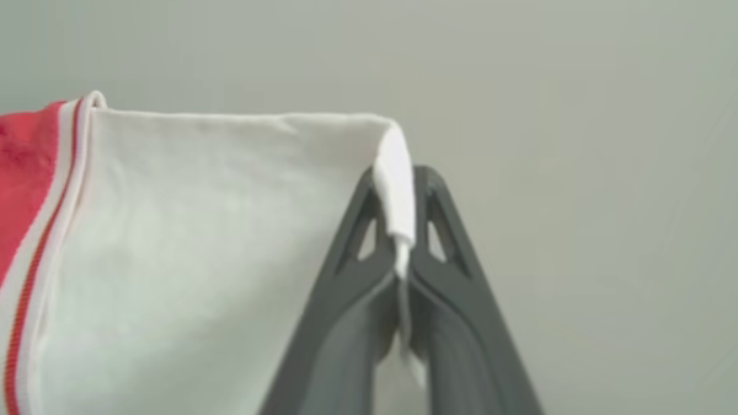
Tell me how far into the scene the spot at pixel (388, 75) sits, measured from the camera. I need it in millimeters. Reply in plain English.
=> 538 millimeters, roughly.
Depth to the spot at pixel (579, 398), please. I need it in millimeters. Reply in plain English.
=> Roughly 598 millimeters.
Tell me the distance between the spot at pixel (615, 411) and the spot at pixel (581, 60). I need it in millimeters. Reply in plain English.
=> 335 millimeters or so.
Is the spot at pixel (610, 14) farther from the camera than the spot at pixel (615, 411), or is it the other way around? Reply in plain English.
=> Farther: the spot at pixel (615, 411)
